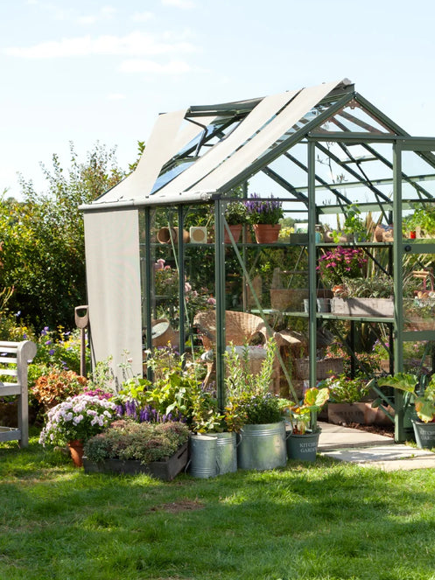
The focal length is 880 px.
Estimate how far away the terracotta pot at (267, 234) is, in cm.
768.8
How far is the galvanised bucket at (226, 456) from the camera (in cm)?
680.9
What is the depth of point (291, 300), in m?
7.770
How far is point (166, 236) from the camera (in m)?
7.977
